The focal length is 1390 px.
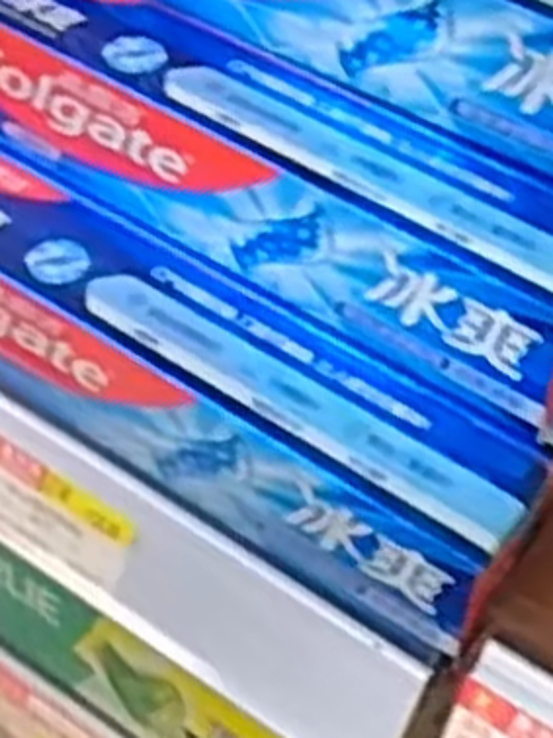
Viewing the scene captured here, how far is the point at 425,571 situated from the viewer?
0.348 meters

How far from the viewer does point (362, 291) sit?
36.6 cm

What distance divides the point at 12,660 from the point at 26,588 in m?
0.038

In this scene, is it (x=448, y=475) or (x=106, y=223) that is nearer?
(x=448, y=475)

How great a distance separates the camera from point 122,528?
0.408 metres

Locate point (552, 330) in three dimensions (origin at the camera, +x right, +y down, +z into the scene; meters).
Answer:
(0.065, -0.009, 0.329)

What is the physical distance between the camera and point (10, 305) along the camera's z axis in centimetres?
39.3

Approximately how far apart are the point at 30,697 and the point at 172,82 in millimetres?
260

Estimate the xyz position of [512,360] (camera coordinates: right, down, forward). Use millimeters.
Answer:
(59, -2, 345)

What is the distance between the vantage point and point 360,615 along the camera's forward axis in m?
0.373

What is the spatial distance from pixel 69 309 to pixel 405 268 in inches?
3.70

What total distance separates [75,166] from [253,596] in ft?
0.439

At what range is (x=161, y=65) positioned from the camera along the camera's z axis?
381 millimetres

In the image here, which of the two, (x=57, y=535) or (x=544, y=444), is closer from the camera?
(x=544, y=444)

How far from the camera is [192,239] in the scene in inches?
15.52

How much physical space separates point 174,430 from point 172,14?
12.0 cm

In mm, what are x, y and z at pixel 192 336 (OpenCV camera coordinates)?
(-23, -9, 377)

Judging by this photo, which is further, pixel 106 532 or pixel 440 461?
pixel 106 532

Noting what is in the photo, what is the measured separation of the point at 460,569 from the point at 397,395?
0.164 ft

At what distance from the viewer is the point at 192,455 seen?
1.253 ft

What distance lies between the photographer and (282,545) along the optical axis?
0.378 m
